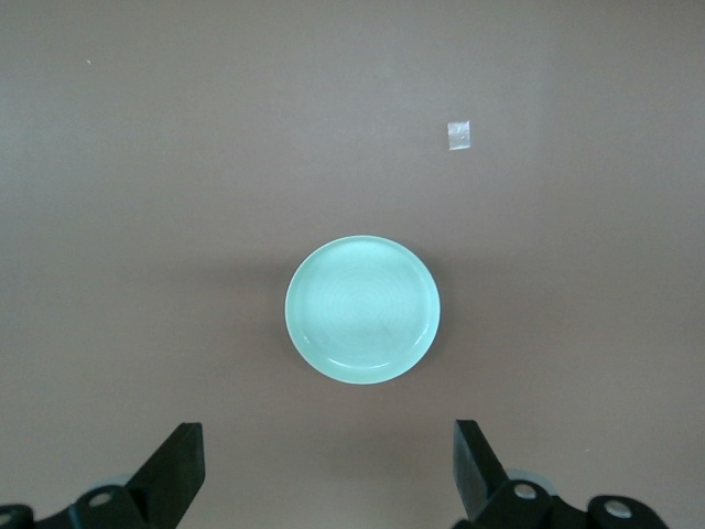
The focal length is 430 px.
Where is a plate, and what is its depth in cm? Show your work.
Location: (364, 302)
Endpoints: (308, 363), (415, 256)
Size in the image = sqrt((415 - 308)^2 + (363 - 256)^2) = 151 px
Physical size ≈ 18.3 cm
Depth = focal length * physical size / size in the image = 430 * 18.3 / 151 = 52.1 cm
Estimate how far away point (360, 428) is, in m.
0.556
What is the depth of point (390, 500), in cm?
57.6
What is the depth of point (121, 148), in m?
0.490
